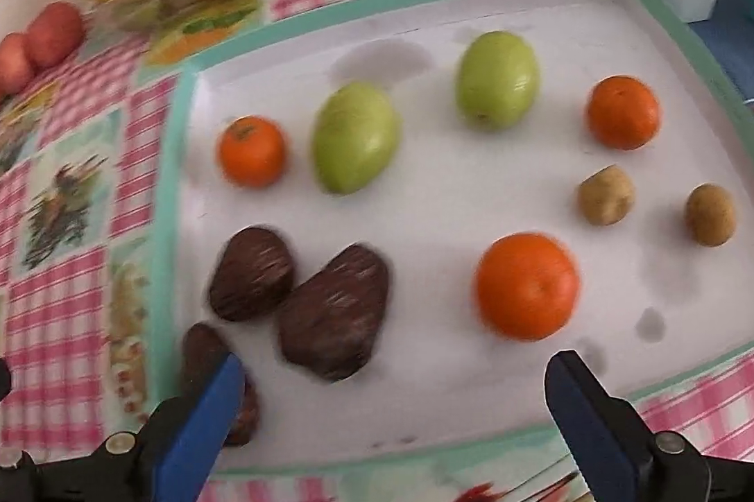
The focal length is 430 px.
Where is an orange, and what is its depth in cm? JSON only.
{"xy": [526, 282], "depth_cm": 13.3}
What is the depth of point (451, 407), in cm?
15.0
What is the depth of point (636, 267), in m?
0.16
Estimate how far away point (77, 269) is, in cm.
21.2
